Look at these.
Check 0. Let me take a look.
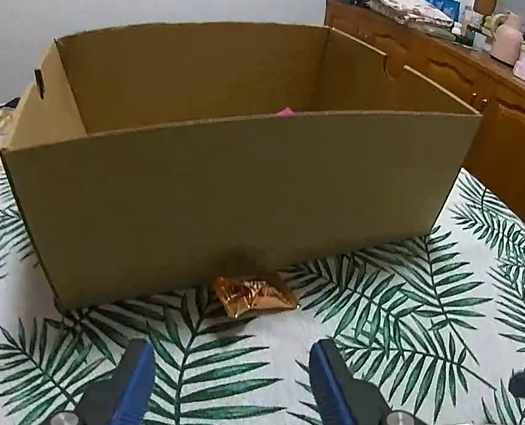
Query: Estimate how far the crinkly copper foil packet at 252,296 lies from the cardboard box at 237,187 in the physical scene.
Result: 7 cm
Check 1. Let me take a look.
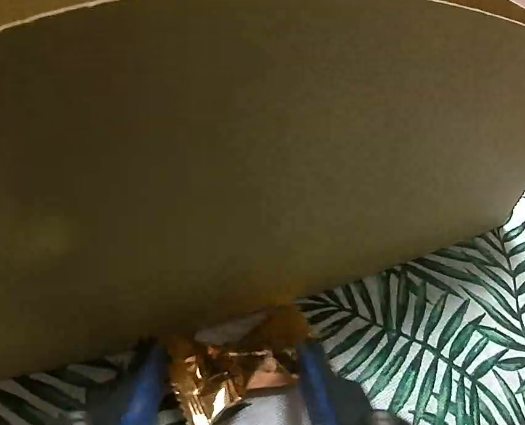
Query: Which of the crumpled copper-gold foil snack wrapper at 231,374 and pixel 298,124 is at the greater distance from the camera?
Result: The crumpled copper-gold foil snack wrapper at 231,374
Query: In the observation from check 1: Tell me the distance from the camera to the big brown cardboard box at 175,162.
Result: 8 cm
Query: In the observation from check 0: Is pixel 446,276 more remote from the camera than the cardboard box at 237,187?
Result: Yes
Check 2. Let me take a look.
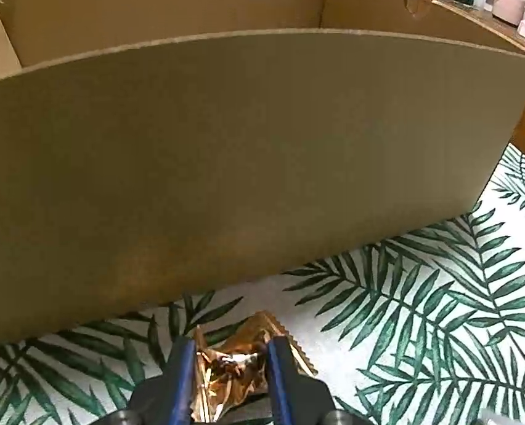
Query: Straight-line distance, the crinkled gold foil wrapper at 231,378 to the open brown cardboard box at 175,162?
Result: 7 cm
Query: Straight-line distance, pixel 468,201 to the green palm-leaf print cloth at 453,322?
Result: 9 cm
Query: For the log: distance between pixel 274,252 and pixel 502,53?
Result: 15 cm
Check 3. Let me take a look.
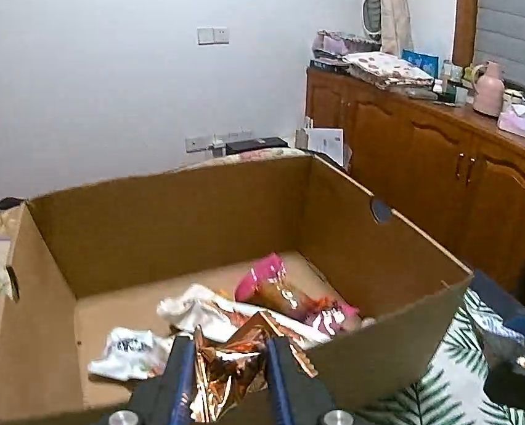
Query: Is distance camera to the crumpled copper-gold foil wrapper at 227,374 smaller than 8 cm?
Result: No
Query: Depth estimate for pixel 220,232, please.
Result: 40 cm
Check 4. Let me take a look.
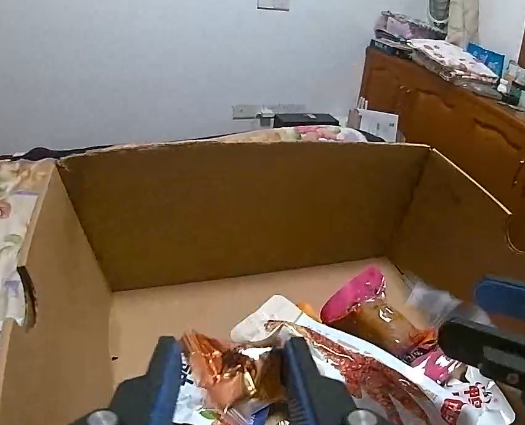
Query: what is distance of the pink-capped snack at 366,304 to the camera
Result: 28 cm
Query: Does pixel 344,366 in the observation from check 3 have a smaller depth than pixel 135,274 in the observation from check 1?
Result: No
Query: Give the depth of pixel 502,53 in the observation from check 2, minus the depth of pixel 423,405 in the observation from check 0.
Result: -6 cm
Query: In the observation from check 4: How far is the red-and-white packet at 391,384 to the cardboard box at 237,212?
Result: 16 cm
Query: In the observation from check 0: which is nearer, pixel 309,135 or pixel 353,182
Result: Pixel 309,135
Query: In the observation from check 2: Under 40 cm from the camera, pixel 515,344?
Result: Yes
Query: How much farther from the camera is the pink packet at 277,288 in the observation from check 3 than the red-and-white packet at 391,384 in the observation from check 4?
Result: 16 cm
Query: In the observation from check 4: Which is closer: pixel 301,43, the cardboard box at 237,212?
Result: The cardboard box at 237,212
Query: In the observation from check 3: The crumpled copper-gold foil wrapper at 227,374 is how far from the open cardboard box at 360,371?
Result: 14 cm
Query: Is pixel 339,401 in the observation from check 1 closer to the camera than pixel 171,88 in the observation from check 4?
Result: Yes
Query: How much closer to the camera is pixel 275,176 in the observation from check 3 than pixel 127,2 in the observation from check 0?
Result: 118 cm
